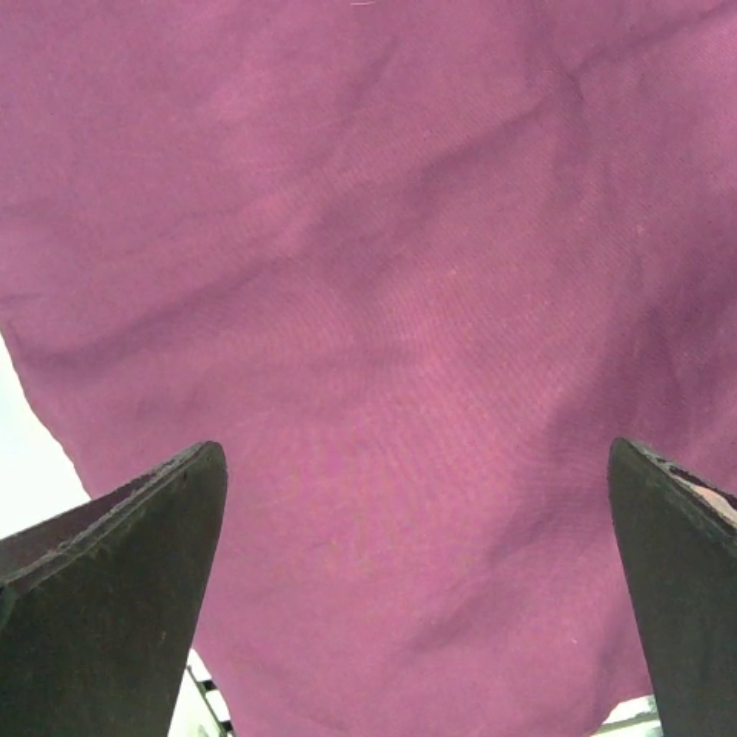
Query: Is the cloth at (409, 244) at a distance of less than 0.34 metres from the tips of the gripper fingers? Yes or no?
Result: Yes
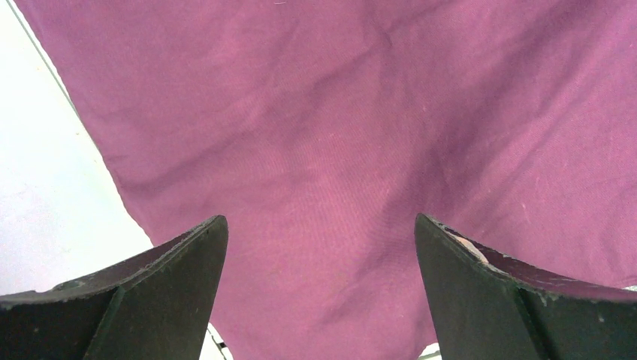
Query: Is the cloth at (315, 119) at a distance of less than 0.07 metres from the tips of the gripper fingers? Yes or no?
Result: No
